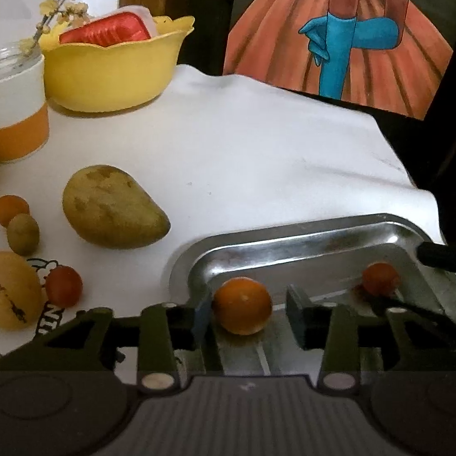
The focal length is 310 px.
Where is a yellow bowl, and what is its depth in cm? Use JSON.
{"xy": [113, 70], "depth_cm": 26.8}
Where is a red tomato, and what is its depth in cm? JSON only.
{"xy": [63, 285], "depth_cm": 15.2}
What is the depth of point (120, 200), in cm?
17.5
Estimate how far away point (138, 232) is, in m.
0.182
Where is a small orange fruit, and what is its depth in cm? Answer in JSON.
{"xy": [242, 305], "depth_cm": 16.0}
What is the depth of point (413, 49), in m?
0.633
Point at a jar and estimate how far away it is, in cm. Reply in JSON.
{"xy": [8, 111], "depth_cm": 20.6}
